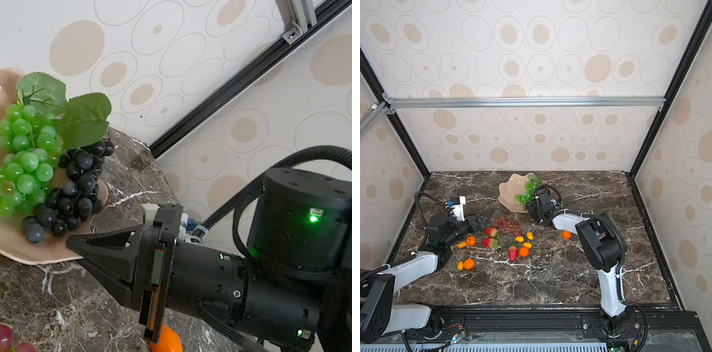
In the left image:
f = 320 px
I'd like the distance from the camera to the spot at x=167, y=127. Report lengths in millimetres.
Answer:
Around 924 millimetres.
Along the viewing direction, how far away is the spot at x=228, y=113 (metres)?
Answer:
Around 0.908 metres.
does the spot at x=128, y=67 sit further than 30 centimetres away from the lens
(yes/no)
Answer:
Yes.
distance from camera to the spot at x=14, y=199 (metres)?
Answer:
Around 0.298 metres.
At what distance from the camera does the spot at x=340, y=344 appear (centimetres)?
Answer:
Around 26.2 centimetres.
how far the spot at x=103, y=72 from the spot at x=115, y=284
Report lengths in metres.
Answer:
Around 0.455 metres.
